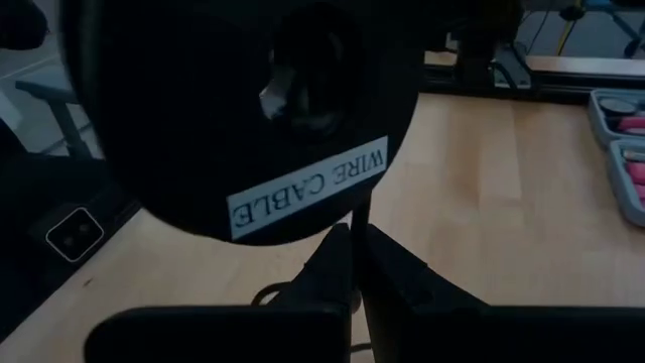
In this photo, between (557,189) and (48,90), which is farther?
(48,90)

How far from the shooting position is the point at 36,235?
30.0 centimetres

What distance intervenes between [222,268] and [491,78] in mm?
465

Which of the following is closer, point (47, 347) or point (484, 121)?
point (47, 347)

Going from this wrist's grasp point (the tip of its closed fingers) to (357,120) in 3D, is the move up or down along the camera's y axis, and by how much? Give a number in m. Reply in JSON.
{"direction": "up", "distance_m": 0.032}

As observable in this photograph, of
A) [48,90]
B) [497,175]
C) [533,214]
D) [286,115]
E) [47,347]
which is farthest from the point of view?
[48,90]

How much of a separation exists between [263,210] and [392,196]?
1.049 feet

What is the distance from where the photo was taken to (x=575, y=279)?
275 millimetres

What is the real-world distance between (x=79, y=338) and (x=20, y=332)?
5.8 centimetres

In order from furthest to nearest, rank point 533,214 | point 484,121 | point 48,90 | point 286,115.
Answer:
1. point 48,90
2. point 484,121
3. point 533,214
4. point 286,115

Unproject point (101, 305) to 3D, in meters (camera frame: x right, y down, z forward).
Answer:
(-0.205, 0.111, 0.297)

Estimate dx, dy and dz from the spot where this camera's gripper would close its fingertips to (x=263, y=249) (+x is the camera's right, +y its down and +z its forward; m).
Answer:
(-0.072, 0.047, 0.219)

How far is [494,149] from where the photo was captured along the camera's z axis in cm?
41.5

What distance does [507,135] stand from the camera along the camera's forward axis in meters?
0.43

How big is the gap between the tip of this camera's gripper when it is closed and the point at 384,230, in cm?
23.2

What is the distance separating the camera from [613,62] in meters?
0.55

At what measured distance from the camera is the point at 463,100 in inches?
20.11

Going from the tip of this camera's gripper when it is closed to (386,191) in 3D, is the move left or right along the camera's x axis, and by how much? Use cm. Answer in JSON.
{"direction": "right", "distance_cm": 5.9}

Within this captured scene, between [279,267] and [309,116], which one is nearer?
[309,116]

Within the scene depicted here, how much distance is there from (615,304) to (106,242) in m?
0.48

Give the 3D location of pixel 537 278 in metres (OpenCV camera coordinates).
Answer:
(0.182, 0.081, 0.279)

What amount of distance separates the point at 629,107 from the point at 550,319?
21.55 inches

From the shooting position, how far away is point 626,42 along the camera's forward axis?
2374 millimetres

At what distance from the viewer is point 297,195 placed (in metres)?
0.07

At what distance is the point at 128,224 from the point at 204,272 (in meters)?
0.13

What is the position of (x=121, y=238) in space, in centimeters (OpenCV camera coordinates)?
(-22.3, 6.0, 35.6)

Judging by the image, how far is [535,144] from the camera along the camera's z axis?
414 millimetres
